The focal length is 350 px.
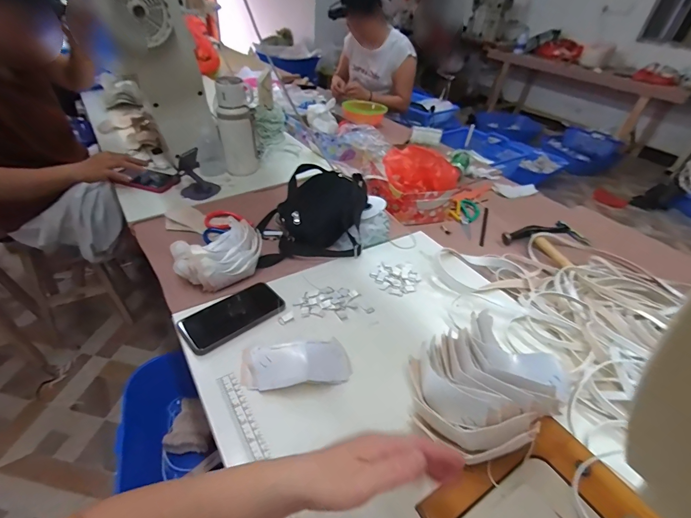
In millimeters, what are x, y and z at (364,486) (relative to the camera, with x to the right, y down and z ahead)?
(15, 179, 274)

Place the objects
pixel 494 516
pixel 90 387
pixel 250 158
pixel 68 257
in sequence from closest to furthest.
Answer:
pixel 494 516, pixel 250 158, pixel 90 387, pixel 68 257

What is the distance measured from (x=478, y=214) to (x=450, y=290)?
46.8 centimetres

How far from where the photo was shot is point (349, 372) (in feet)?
1.631

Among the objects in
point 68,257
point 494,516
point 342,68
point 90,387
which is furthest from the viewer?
point 342,68

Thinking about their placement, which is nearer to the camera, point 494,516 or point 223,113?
point 494,516

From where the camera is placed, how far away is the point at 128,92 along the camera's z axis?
117.8 centimetres

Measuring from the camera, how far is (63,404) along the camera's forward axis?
1.113 metres

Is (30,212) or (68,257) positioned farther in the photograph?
(68,257)

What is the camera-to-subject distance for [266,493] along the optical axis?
0.286 m

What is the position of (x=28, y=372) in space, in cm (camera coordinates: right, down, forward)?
(-106.7, 38.2, 116.8)

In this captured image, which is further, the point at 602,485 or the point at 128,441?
the point at 128,441

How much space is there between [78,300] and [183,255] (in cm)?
99.2

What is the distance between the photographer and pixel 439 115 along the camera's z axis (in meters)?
2.100

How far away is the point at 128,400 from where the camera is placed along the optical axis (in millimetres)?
1034

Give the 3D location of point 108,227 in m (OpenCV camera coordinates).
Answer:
(-0.726, -0.096, 1.072)

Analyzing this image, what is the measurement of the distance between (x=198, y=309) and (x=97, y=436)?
36.26 inches

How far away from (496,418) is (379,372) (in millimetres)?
171

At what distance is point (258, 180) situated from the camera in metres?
0.914

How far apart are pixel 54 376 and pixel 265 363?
1.191 m

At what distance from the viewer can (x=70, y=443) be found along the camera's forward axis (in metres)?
1.073

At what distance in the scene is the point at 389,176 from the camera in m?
0.965

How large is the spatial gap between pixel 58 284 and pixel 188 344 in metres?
1.362
